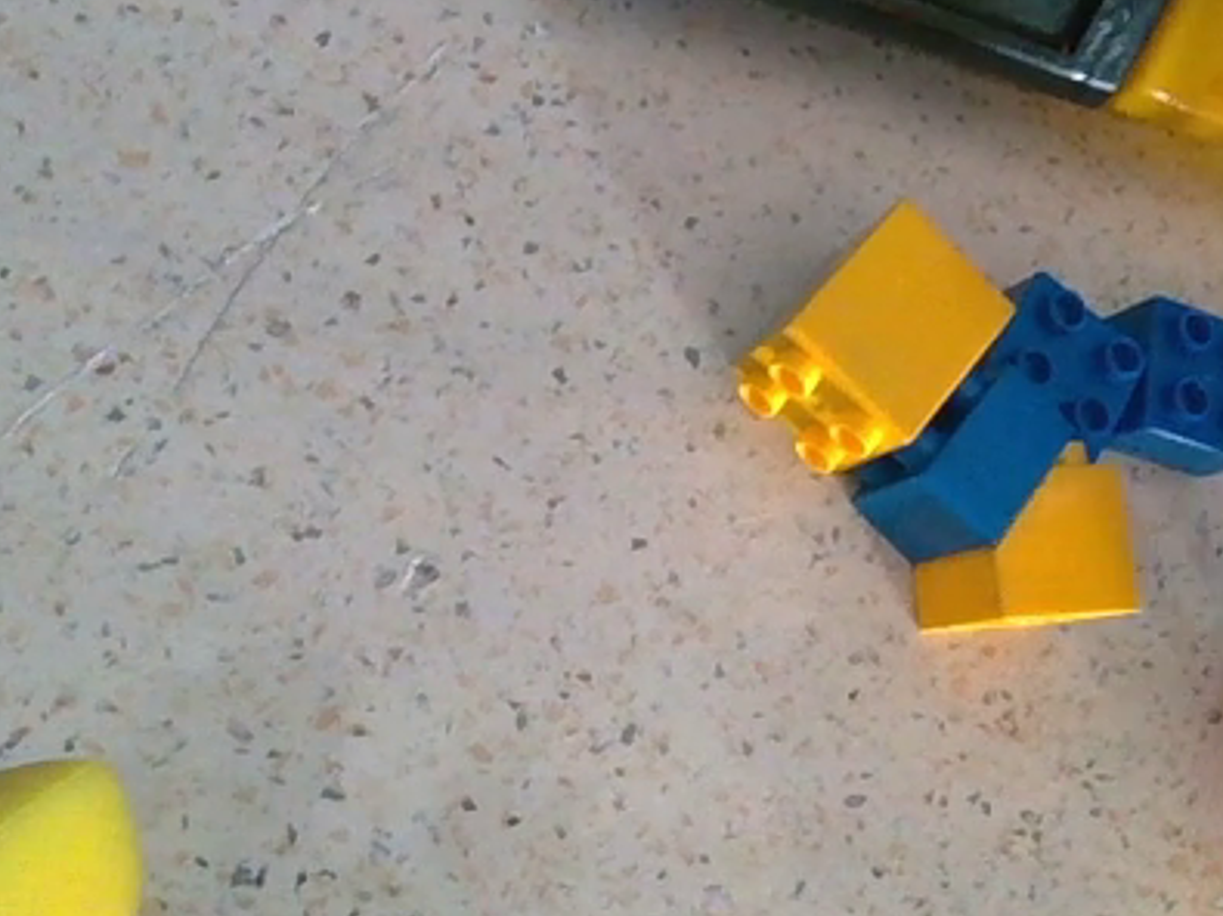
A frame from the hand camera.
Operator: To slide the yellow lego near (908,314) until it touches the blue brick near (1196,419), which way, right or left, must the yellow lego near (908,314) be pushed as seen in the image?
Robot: Right
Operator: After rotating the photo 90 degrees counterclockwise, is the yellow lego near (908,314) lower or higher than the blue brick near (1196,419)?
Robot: Lower
